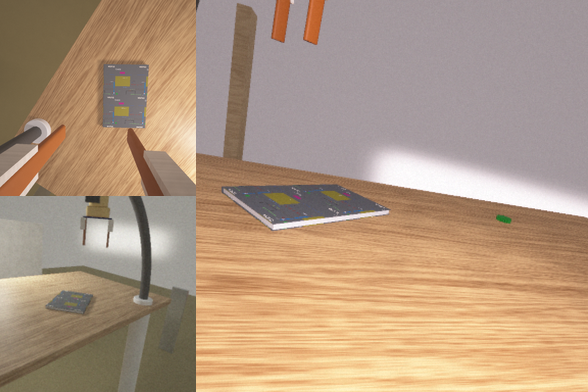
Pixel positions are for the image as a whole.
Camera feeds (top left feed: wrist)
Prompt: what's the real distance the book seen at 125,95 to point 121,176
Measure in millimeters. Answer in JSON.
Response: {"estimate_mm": 316}

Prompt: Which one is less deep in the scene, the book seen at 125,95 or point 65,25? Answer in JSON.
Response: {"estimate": "book seen at 125,95"}

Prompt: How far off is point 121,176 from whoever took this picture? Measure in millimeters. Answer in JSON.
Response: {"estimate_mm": 420}

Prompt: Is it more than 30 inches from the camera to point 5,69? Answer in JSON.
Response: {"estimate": true}

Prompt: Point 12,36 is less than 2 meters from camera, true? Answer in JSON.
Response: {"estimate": true}

